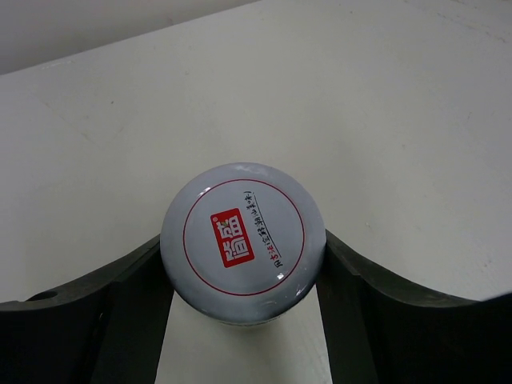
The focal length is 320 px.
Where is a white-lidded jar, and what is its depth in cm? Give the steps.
Position in the image: (242, 236)
Edge pixels: (213, 318), (271, 167)
Size in the image = sqrt((271 - 213)**2 + (318 - 167)**2) = 162 px
Real size ~ 5.9 cm
Distance from the camera = focal length * real size / size in the image = 320 * 5.9 / 162 = 11.7 cm
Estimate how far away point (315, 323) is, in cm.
19.0
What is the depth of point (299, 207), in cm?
11.8
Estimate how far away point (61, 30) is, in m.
0.259
